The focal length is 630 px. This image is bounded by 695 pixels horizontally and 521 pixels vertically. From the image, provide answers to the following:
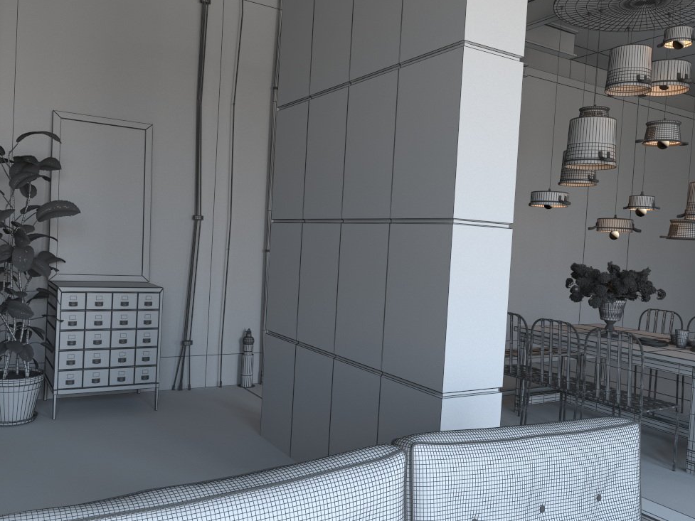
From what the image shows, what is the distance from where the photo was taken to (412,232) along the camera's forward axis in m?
3.19

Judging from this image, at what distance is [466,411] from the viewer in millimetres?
3032

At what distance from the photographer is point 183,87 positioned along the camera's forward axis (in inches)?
231

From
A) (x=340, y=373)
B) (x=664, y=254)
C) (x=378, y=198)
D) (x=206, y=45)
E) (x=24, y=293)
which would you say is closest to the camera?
(x=378, y=198)

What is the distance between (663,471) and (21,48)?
19.3ft

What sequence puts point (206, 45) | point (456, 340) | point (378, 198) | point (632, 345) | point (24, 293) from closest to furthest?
1. point (456, 340)
2. point (378, 198)
3. point (632, 345)
4. point (24, 293)
5. point (206, 45)

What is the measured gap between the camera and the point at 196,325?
604cm

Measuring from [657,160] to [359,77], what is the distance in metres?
7.63

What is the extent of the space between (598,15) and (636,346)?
3.01 meters

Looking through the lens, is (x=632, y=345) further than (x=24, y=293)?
No

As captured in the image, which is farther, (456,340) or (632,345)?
(632,345)

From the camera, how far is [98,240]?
544cm

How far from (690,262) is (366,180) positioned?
8.68m

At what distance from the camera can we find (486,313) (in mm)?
3066

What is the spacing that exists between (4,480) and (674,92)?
6.05 m

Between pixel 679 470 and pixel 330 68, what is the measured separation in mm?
3678

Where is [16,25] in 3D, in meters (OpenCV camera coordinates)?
(-2.68, -1.91, 5.14)

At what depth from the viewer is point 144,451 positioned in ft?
13.9

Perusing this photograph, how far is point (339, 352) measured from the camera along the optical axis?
3761 millimetres

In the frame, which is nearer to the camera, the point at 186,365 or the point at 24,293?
the point at 24,293

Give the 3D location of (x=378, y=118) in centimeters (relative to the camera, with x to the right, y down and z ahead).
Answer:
(17, -79, 349)

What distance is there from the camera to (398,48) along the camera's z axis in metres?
3.34

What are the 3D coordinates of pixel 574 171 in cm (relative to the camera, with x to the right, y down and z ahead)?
(202, -79, 561)
